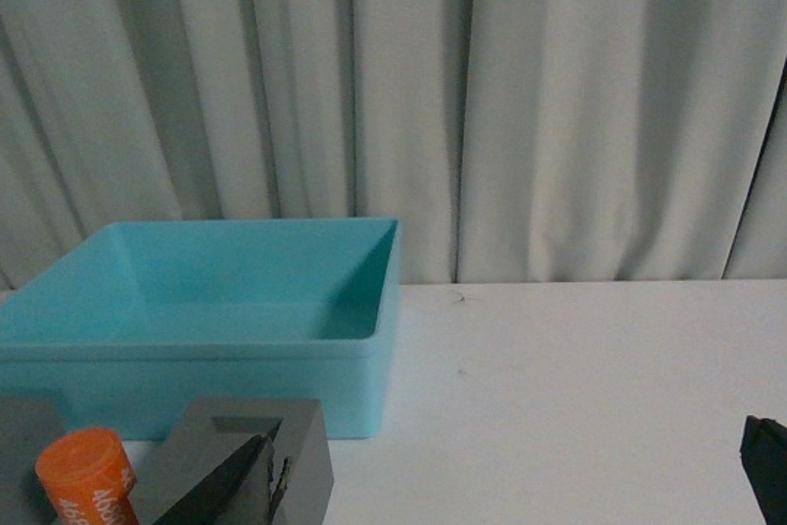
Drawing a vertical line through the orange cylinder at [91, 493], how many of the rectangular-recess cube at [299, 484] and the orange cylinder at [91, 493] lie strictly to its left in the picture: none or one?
None.
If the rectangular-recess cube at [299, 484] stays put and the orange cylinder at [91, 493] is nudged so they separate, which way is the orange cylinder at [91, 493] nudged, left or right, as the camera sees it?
Left.
